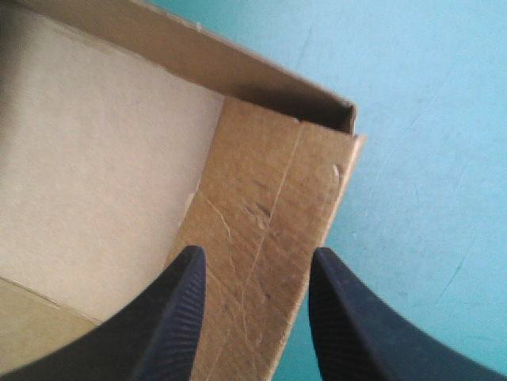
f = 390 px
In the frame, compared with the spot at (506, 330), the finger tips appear higher.
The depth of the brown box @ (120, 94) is 25.8 cm.
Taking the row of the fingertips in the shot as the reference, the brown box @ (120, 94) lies above it.
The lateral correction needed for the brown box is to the left.
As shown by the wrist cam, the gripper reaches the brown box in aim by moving up.
